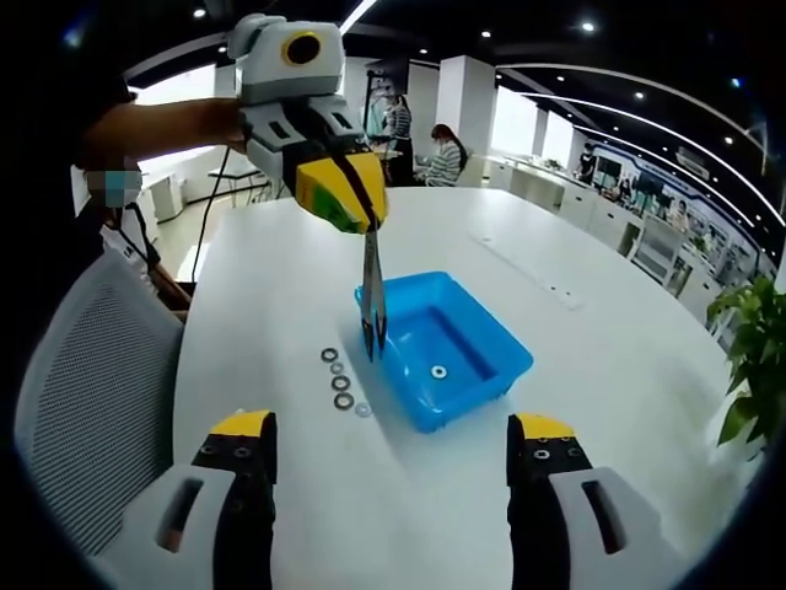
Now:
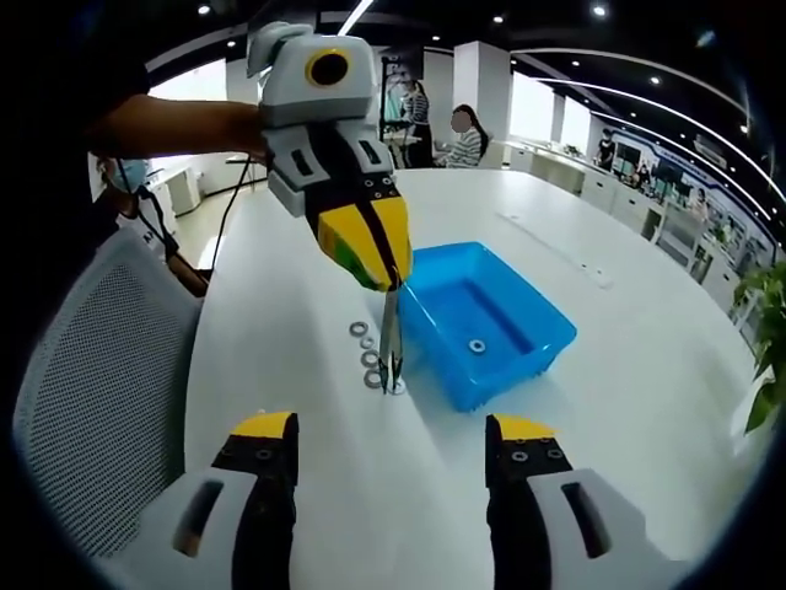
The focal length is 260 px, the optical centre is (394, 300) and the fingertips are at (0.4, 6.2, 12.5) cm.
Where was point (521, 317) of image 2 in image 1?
[482, 345]
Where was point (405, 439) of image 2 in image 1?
[374, 457]
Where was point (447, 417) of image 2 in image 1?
[410, 438]
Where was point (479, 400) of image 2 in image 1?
[439, 422]
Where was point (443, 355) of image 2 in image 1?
[405, 381]
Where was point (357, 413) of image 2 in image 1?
[329, 433]
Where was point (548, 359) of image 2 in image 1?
[505, 385]
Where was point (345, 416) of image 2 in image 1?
[318, 435]
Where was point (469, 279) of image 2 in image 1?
[435, 307]
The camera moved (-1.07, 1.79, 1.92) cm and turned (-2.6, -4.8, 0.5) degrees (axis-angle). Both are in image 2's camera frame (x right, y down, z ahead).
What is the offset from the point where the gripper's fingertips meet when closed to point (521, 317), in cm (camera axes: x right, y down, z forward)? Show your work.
In image 1: (482, 345)
Lens distortion: too large to triangulate
Depth by eye ≈ 24.7 cm
Right of the camera ≈ 13.2 cm
Down from the camera ≈ 1.8 cm
From the fingertips = (right, down, depth) - fingertips = (13.2, 1.8, 24.7) - (0.4, 6.2, 12.5) = (12.8, -4.4, 12.2) cm
Would the fingertips close on that exact spot? no
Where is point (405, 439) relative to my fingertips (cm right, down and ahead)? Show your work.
In image 1: (374, 457)
Lens distortion: too large to triangulate
Depth by eye ≈ 17.4 cm
Right of the camera ≈ 0.9 cm
Down from the camera ≈ 10.3 cm
From the fingertips = (right, down, depth) - fingertips = (0.9, 10.3, 17.4) - (0.4, 6.2, 12.5) = (0.5, 4.1, 4.9) cm
Would the fingertips close on that exact spot? no
